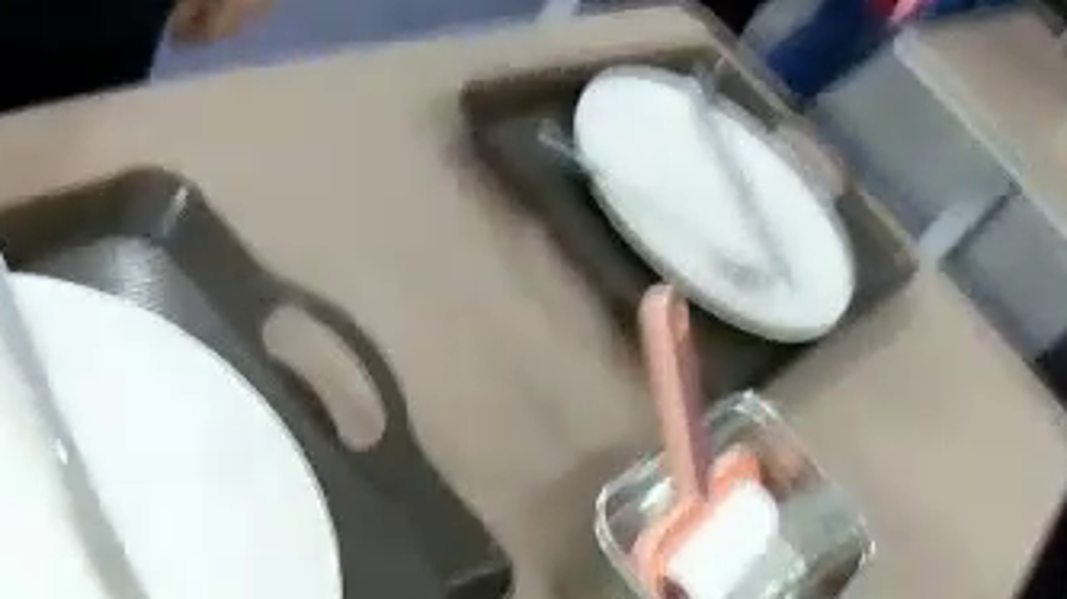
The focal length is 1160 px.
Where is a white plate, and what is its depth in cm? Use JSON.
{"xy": [642, 126], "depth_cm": 89.5}
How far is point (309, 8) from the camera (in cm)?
229.3
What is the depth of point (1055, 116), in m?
2.14
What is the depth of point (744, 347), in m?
0.80
